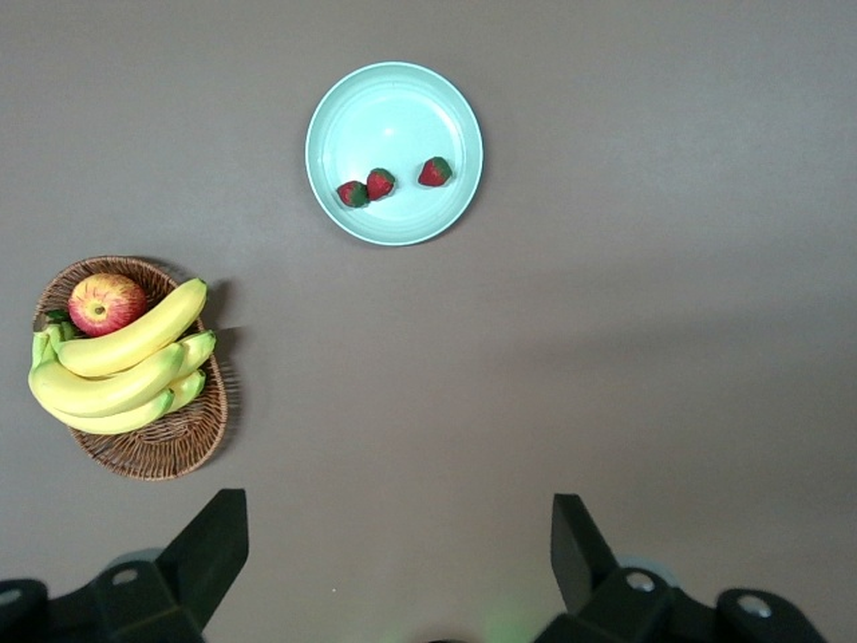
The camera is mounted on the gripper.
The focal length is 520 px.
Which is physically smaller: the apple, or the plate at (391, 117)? apple
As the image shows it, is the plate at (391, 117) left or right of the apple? right
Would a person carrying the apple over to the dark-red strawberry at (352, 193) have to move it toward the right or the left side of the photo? right
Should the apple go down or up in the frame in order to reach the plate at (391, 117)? up
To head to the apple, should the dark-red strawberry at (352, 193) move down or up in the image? down
